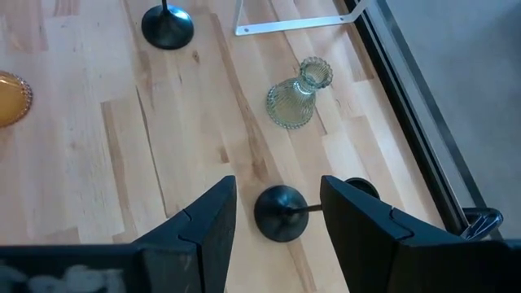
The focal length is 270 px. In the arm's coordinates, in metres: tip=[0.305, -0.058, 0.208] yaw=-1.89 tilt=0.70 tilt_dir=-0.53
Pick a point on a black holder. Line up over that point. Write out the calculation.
Black holder: pixel (281, 213)
Going straight down, the gripper lands at: (235, 218)
Error right in the image ~ 0.053 m
Error up in the image ~ 0.006 m
Image right, in the arm's axes = (cos(yaw), sin(yaw)) = (cos(-1.89), sin(-1.89)) = (-0.314, -0.949)
Image up, in the arm's axes = (-sin(yaw), cos(yaw)) = (0.949, -0.314)
Move = error right * image right + error up * image up = 0.053 * (-0.314, -0.949) + 0.006 * (0.949, -0.314) = (-0.011, -0.052) m
New position = tip + move = (0.305, -0.058) + (-0.011, -0.052) = (0.294, -0.110) m
Length of the move = sqrt((-0.011)**2 + (-0.052)**2) = 0.053 m
Lined up before the move (within 0.02 m)? 0.053 >= 0.02, so no
